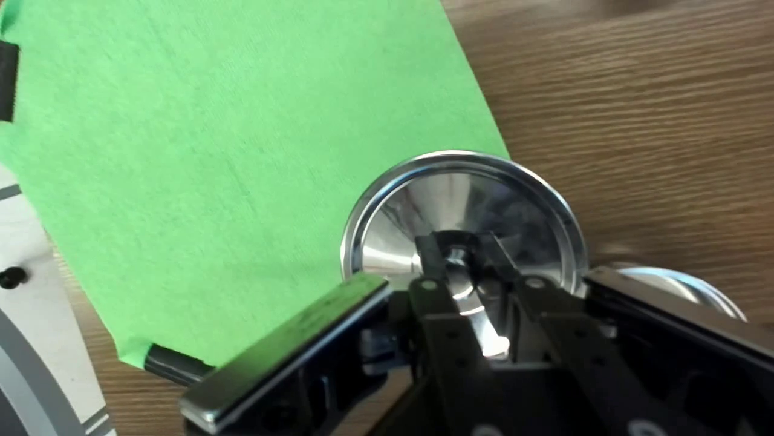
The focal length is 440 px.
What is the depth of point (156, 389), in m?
0.335
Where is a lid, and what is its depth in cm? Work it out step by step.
Position in the image: (466, 191)
Edge pixels: (353, 211), (578, 225)
Size in pixels = √((578 − 353)² + (225 − 211)²) = 225 px
True size ≈ 9.1 cm
Distance from the camera = focal length × true size ÷ size in pixels = 440 × 9.1 ÷ 225 = 17.8 cm
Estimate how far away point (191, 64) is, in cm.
26.2
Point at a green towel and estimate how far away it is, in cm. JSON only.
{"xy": [216, 115], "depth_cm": 26.8}
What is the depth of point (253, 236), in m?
0.283
